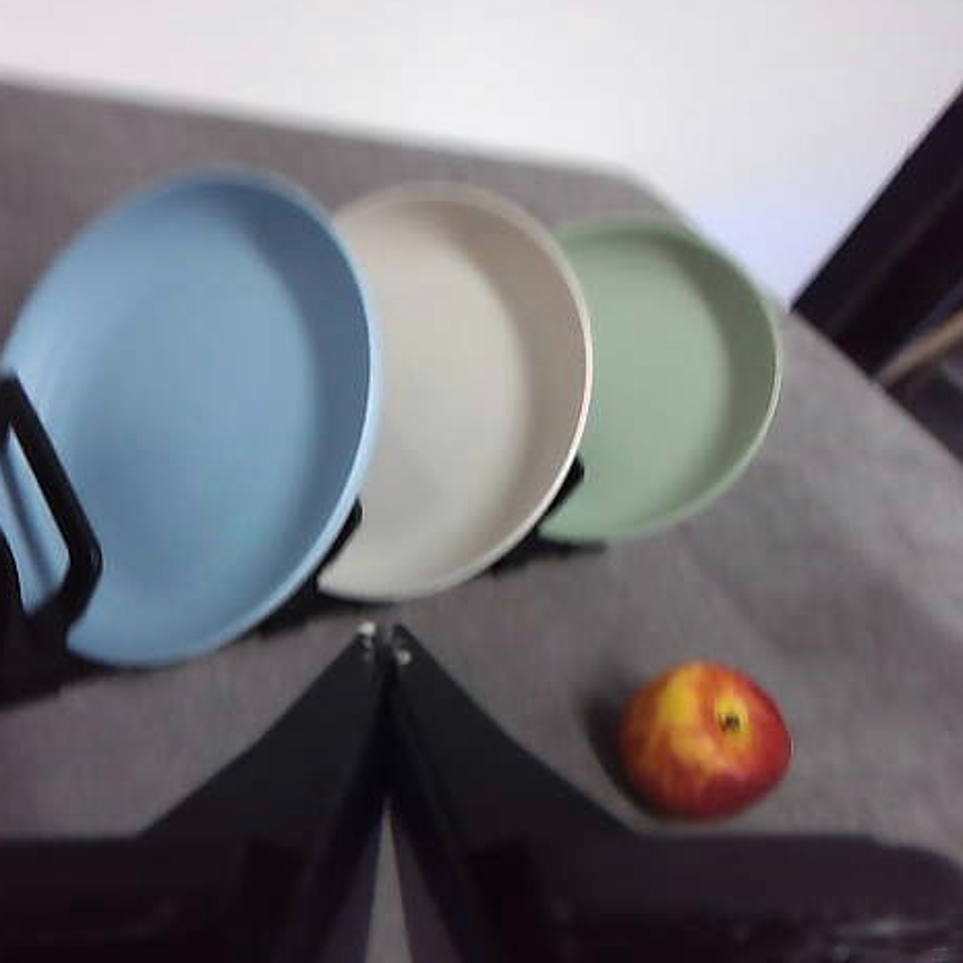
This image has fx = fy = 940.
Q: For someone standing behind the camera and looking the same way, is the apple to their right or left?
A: right
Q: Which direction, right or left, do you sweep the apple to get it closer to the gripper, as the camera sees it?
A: left
